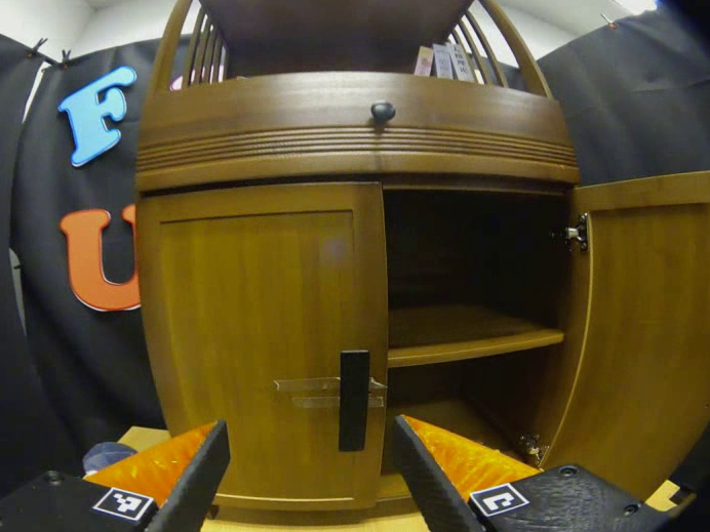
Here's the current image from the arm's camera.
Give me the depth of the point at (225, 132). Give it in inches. 11.7 inches
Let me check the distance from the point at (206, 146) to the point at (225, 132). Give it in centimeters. 2.5 centimeters
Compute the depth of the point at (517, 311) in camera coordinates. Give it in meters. 0.497 meters
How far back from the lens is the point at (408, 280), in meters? 0.677 meters
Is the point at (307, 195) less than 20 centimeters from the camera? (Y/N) N
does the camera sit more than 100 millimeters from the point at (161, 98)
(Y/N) Y
